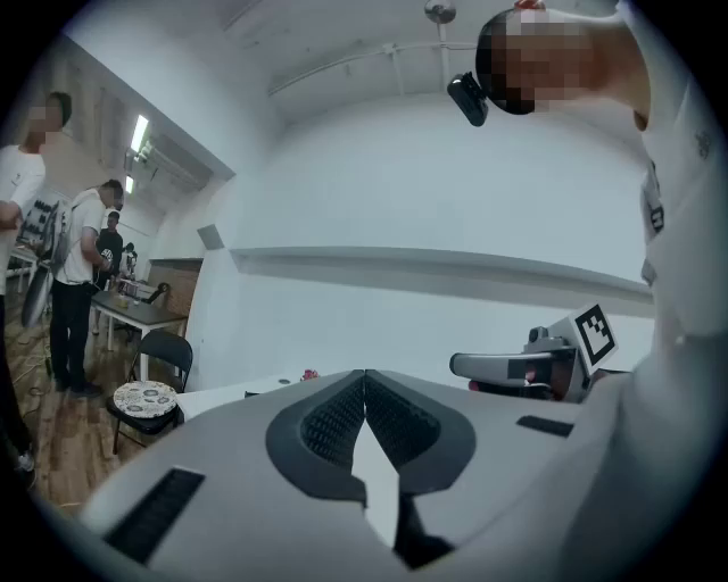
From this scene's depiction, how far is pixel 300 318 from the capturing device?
956mm

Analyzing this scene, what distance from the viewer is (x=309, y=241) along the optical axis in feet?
2.82

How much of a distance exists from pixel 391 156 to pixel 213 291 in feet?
5.01

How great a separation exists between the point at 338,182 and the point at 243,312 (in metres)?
1.12

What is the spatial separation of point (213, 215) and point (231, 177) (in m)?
0.40

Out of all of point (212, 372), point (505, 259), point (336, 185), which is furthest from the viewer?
point (212, 372)

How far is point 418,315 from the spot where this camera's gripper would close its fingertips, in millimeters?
708

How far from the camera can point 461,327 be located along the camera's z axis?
0.70 metres

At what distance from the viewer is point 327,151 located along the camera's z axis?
104.8cm

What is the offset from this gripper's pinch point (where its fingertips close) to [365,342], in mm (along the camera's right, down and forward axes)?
(2, 209, 706)

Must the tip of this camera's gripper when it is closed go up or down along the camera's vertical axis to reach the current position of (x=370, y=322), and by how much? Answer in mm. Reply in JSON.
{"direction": "down", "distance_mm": 109}

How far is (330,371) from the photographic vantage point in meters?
0.83

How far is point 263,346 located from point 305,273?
56.0cm

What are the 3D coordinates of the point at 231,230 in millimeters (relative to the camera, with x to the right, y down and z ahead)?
(-1037, -464, 1115)

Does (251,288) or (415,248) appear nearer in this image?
(415,248)

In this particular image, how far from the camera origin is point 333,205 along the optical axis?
87.5 cm

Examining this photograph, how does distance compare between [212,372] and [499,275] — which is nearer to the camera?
[499,275]

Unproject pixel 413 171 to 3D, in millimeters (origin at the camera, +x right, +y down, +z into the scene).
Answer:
(262, -625, 783)

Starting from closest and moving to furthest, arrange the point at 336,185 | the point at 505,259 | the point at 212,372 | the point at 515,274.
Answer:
the point at 505,259 → the point at 515,274 → the point at 336,185 → the point at 212,372

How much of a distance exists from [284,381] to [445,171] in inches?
54.37

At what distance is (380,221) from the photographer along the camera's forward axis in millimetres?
764

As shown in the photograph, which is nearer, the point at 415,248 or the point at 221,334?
the point at 415,248

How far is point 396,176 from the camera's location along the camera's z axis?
80.3 centimetres

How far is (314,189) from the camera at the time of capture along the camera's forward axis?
3.156ft

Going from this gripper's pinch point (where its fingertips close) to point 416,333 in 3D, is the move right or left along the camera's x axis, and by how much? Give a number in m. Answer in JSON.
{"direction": "right", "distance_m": 0.236}

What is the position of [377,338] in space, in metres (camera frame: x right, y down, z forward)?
(0.064, 0.236, 0.805)

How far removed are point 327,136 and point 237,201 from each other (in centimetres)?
90.6
